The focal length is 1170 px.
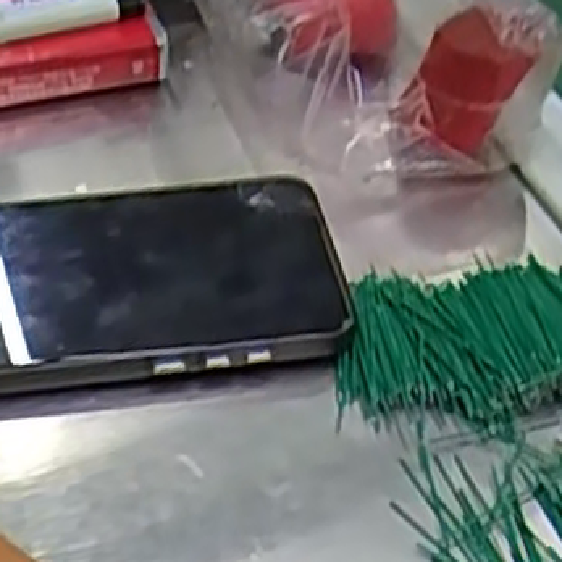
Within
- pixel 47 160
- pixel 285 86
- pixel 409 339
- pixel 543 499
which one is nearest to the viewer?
pixel 543 499

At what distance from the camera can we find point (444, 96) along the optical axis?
0.425 metres

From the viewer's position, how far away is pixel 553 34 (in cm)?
41.1

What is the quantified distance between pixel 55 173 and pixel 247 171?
0.348 ft

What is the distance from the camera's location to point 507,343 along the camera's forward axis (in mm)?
360

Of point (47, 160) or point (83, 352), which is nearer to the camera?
point (83, 352)

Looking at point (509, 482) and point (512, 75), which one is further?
point (512, 75)

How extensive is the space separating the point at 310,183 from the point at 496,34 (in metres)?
0.082

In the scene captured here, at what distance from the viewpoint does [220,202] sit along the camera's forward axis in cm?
40.6

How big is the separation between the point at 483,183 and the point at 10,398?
0.195m

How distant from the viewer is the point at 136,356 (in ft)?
1.148

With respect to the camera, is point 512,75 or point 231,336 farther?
point 512,75

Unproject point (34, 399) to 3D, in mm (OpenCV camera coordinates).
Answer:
(-74, 35, 348)

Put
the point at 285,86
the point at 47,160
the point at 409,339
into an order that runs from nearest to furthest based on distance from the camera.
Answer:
1. the point at 409,339
2. the point at 285,86
3. the point at 47,160

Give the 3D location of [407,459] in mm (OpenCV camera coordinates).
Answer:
(36, 51, 339)

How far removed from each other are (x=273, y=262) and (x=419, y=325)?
50mm

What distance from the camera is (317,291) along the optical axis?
36.5 centimetres

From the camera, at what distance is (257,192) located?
0.413m

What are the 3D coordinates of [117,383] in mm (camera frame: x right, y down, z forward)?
(-49, 31, 352)

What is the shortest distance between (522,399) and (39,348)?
0.145 metres

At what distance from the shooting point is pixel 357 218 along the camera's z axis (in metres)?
0.440

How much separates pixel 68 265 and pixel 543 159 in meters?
0.182

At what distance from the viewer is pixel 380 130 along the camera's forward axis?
43.1 centimetres
